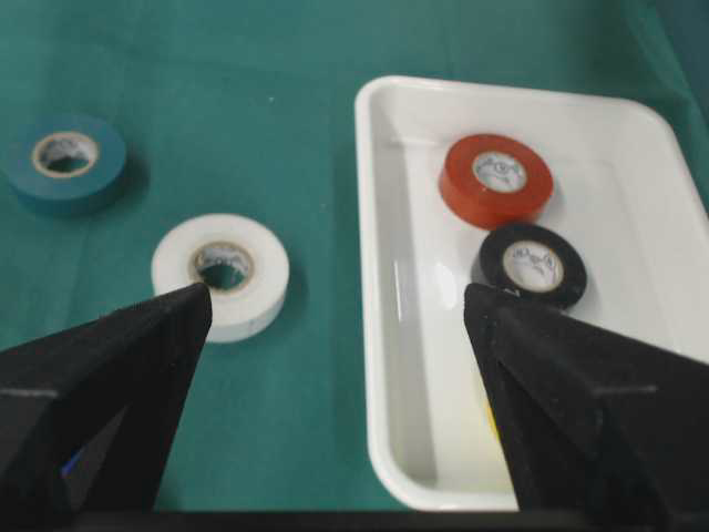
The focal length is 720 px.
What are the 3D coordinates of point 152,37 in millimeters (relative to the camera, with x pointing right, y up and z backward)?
(-146, 176, -529)

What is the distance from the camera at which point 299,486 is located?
35.3 cm

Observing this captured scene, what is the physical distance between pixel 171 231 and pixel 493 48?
31.3cm

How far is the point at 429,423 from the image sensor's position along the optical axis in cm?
38.1

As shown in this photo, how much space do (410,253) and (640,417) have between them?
0.365 meters

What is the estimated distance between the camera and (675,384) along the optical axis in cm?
9.1

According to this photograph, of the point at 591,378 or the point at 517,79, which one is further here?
the point at 517,79

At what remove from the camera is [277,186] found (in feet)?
1.521

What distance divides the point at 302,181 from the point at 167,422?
350mm

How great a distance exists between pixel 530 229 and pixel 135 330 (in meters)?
0.361

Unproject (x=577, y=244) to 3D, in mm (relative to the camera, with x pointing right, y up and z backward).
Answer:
(150, 21, -473)

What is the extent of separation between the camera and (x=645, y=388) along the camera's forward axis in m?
0.090

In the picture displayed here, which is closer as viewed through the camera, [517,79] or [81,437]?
[81,437]

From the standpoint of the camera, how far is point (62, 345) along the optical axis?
0.108 m

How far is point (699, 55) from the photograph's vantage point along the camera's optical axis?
0.592 metres

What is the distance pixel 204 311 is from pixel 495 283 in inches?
11.40

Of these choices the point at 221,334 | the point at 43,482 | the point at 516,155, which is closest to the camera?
the point at 43,482

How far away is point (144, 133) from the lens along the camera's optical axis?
1.554ft

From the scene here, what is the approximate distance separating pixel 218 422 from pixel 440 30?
1.242ft

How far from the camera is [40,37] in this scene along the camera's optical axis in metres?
0.511

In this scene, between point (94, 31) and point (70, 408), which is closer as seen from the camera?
point (70, 408)

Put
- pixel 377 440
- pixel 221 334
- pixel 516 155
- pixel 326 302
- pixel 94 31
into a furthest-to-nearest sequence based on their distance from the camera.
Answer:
pixel 94 31
pixel 516 155
pixel 326 302
pixel 221 334
pixel 377 440

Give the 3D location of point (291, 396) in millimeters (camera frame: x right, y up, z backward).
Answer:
(-31, -64, -381)
